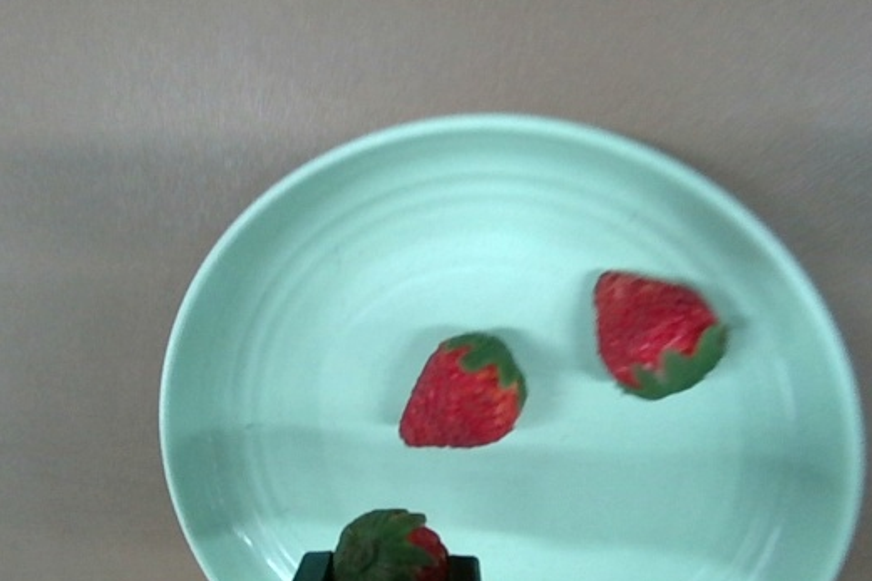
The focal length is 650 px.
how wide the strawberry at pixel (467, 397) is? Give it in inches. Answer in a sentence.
A gripper closing on the strawberry at pixel (467, 397) needs an opening of about 1.2 in.
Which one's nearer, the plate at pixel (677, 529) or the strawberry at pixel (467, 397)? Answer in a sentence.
In this photo, of the plate at pixel (677, 529) and the strawberry at pixel (467, 397), the one closer to the camera is the strawberry.
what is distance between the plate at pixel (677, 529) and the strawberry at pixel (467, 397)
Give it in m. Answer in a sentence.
From the plate at pixel (677, 529) to the strawberry at pixel (467, 397) it is 0.083 m.
